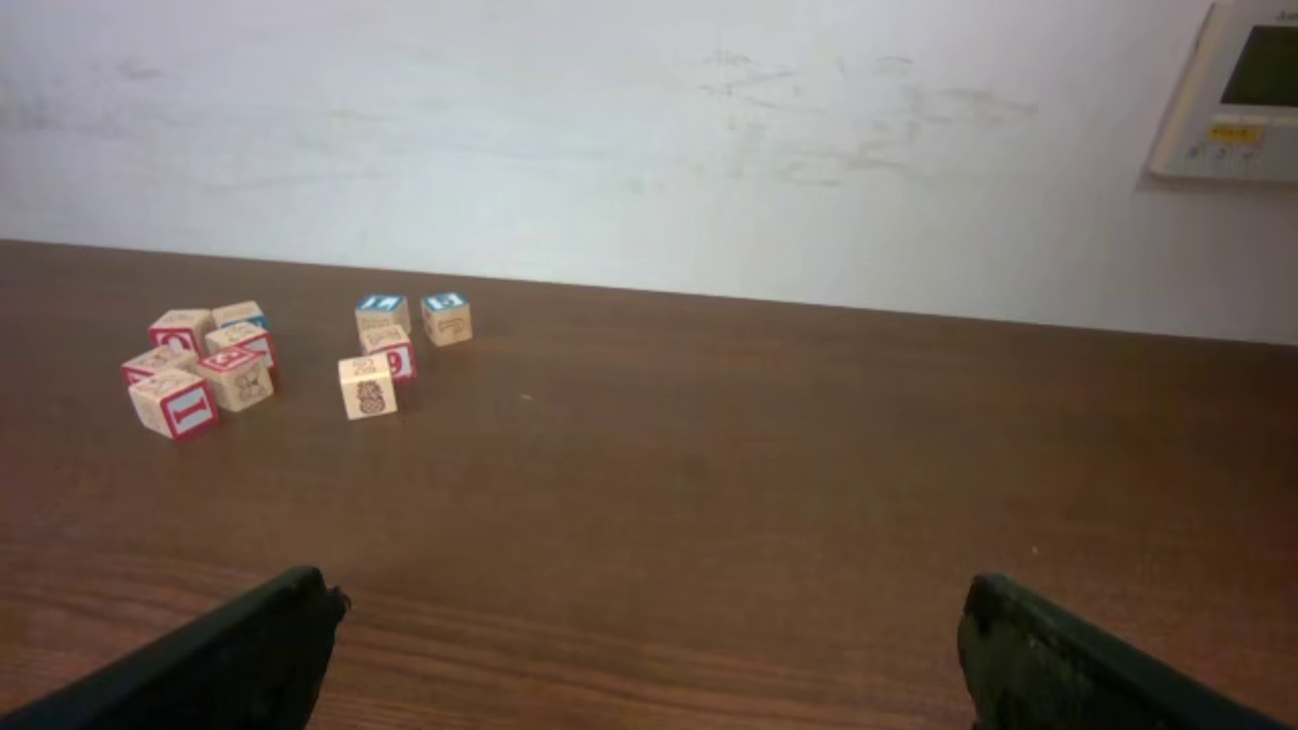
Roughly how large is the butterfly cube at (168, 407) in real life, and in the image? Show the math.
True size ≈ 4.4 cm
Edge pixels: (141, 421), (208, 388)
Size in pixels = √((208 - 141)² + (421 - 388)²) = 75 px
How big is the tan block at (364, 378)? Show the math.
True size ≈ 3.8 cm
Edge pixels: (361, 357), (371, 415)
Size in pixels = √((371 - 361)² + (415 - 357)²) = 59 px
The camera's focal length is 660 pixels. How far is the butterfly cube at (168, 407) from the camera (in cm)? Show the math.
Depth = focal length × true size / size in pixels = 660 × 4.4 / 75 = 38.7 cm
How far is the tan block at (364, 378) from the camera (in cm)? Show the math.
Depth = focal length × true size / size in pixels = 660 × 3.8 / 59 = 42.5 cm
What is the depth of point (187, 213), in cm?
65.4
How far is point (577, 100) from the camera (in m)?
0.559
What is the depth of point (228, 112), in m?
0.598
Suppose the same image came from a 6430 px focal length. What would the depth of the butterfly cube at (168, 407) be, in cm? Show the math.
Depth = focal length × true size / size in pixels = 6430 × 4.4 / 75 = 377.2 cm
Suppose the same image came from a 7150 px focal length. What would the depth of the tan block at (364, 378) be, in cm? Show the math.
Depth = focal length × true size / size in pixels = 7150 × 3.8 / 59 = 460.5 cm
